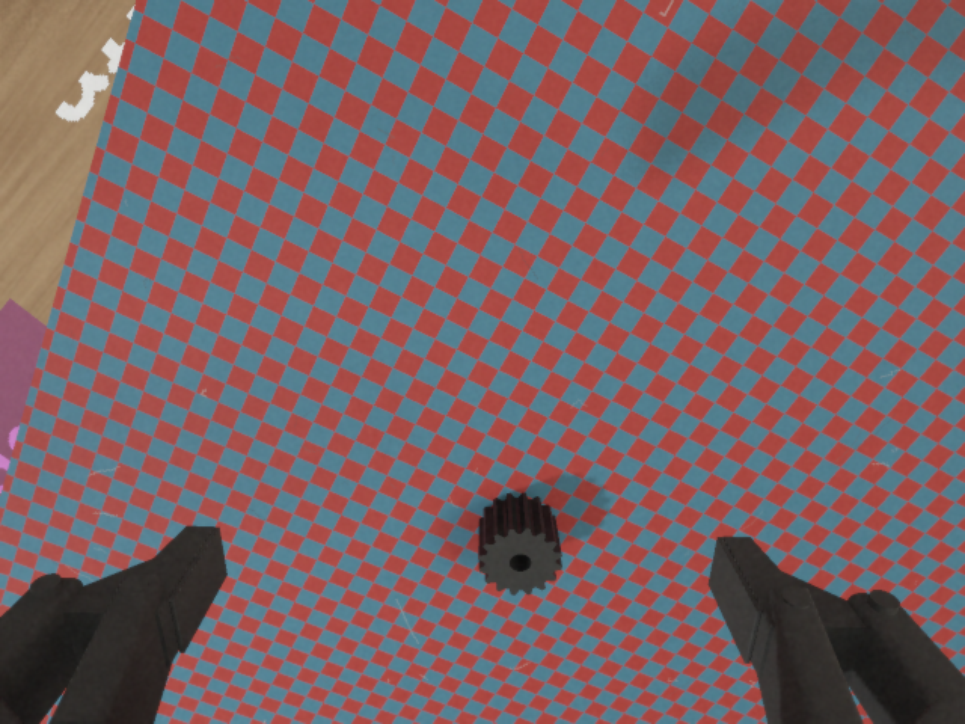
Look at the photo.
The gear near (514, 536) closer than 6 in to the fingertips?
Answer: Yes.
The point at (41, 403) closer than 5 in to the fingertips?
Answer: No.
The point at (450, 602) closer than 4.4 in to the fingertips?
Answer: No.
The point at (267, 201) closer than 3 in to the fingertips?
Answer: No.
